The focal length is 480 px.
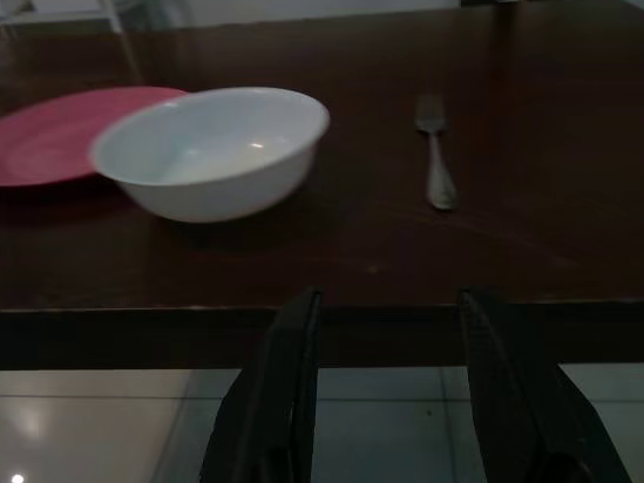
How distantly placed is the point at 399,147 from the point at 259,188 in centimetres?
14.1

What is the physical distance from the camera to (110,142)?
1.081ft

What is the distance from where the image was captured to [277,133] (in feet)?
1.20

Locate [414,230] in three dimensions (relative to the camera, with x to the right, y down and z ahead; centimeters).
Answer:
(5.6, -0.6, 28.8)

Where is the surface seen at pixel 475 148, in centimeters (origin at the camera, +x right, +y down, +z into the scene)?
(12.1, -7.2, 37.2)

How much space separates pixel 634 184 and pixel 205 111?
30.6 centimetres

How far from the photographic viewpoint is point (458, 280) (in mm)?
250

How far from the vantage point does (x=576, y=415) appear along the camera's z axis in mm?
69

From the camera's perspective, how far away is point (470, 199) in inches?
12.23

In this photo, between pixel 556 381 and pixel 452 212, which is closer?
pixel 556 381

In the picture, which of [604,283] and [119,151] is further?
[119,151]

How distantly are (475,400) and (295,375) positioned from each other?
3.9cm

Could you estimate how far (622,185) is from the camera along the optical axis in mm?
310

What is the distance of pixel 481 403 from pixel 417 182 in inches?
10.16

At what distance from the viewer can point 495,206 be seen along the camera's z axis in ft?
0.99

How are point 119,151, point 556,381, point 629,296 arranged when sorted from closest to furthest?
point 556,381 < point 629,296 < point 119,151

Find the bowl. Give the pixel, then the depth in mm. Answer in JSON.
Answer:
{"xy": [209, 149], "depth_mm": 367}

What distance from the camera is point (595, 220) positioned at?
28.2 centimetres
